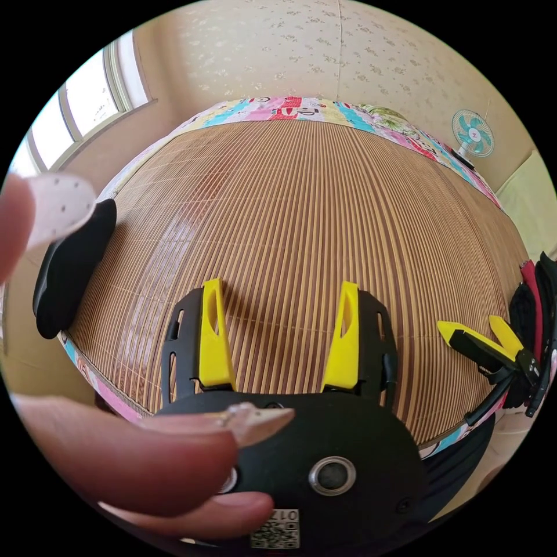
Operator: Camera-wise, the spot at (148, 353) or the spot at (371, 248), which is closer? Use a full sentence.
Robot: Between the spot at (148, 353) and the spot at (371, 248), the one more in the foreground is the spot at (148, 353).
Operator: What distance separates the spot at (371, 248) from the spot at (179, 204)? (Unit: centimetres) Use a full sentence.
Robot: Between the spot at (371, 248) and the spot at (179, 204), the distance is 28.9 centimetres.
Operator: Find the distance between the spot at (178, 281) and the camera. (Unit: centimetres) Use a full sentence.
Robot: The scene depth at the spot at (178, 281) is 16.2 centimetres.
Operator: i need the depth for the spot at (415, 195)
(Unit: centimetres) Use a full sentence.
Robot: Looking through the camera, the spot at (415, 195) is about 22.3 centimetres away.
